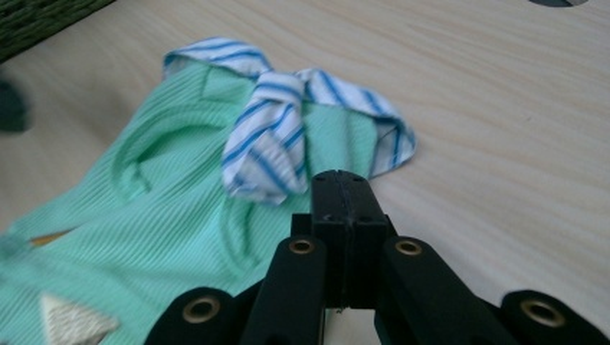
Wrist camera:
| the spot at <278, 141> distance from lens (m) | 0.135 |
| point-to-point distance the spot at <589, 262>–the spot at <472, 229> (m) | 0.047 |
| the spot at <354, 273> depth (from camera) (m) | 0.074 |
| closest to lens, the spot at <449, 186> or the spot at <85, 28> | spot at <449, 186> |
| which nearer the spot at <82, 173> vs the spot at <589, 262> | spot at <589, 262> |
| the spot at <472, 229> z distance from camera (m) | 0.146 |
